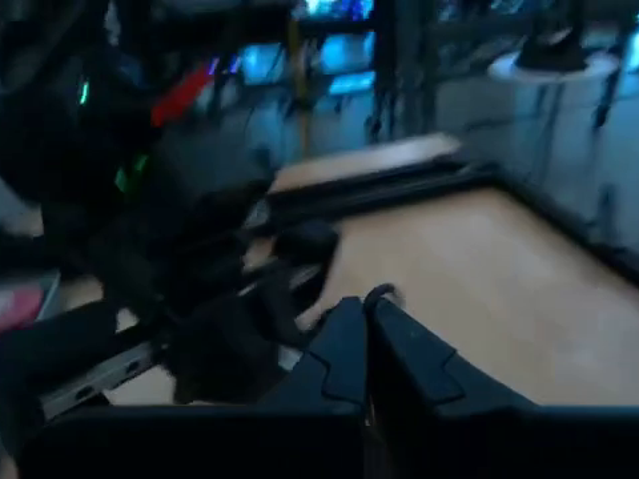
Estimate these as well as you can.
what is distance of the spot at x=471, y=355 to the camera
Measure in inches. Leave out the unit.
12.9
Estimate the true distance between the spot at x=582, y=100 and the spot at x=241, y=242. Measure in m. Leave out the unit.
3.543
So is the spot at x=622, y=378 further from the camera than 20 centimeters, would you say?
Yes
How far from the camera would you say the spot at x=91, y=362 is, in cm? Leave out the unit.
16.9
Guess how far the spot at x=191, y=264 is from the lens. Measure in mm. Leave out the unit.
201
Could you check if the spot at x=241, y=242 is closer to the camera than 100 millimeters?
No
